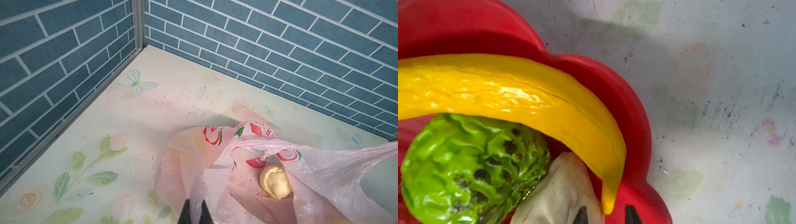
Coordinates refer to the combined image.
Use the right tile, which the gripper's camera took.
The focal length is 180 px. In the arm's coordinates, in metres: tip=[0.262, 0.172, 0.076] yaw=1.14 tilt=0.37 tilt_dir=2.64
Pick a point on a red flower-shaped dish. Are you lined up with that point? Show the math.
Red flower-shaped dish: at (453, 14)
Spot straight below the gripper: (600, 165)
Offset right in the picture ≈ -0.077 m
Offset up in the picture ≈ 0.097 m
Picture right, in the arm's axes = (cos(yaw), sin(yaw)) = (cos(1.14), sin(1.14)) = (0.418, 0.909)
Picture up, in the arm's axes = (-sin(yaw), cos(yaw)) = (-0.909, 0.418)
Move = offset right × picture right + offset up × picture up = -0.077 × (0.418, 0.909) + 0.097 × (-0.909, 0.418) = (-0.120, -0.029) m
New position = tip + move = (0.262, 0.172) + (-0.120, -0.029) = (0.142, 0.143) m
Length of the move = √((-0.120)² + (-0.029)²) = 0.123 m
Lined up (within 0.02 m)? 0.123 ≥ 0.02, so no
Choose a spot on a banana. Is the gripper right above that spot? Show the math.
Banana: at (481, 90)
Spot straight below the gripper: (600, 165)
Offset right in the picture ≈ -0.054 m
Offset up in the picture ≈ 0.059 m
Picture right, in the arm's axes = (cos(yaw), sin(yaw)) = (cos(1.14), sin(1.14)) = (0.418, 0.909)
Picture up, in the arm's axes = (-sin(yaw), cos(yaw)) = (-0.909, 0.418)
Move = offset right × picture right + offset up × picture up = -0.054 × (0.418, 0.909) + 0.059 × (-0.909, 0.418) = (-0.076, -0.024) m
New position = tip + move = (0.262, 0.172) + (-0.076, -0.024) = (0.186, 0.148) m
Length of the move = √((-0.076)² + (-0.024)²) = 0.080 m
Lined up (within 0.02 m)? 0.080 ≥ 0.02, so no
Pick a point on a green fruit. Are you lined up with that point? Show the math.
Green fruit: at (471, 180)
Spot straight below the gripper: (600, 165)
Offset right in the picture ≈ -0.061 m
Offset up in the picture ≈ 0.022 m (measured in the arm's xy plane; from this camera angle, the point appears below the landing spot)
Picture right, in the arm's axes = (cos(yaw), sin(yaw)) = (cos(1.14), sin(1.14)) = (0.418, 0.909)
Picture up, in the arm's axes = (-sin(yaw), cos(yaw)) = (-0.909, 0.418)
Move = offset right × picture right + offset up × picture up = -0.061 × (0.418, 0.909) + 0.022 × (-0.909, 0.418) = (-0.045, -0.046) m
New position = tip + move = (0.262, 0.172) + (-0.045, -0.046) = (0.217, 0.126) m
Length of the move = √((-0.045)² + (-0.046)²) = 0.064 m
Lined up (within 0.02 m)? 0.064 ≥ 0.02, so no
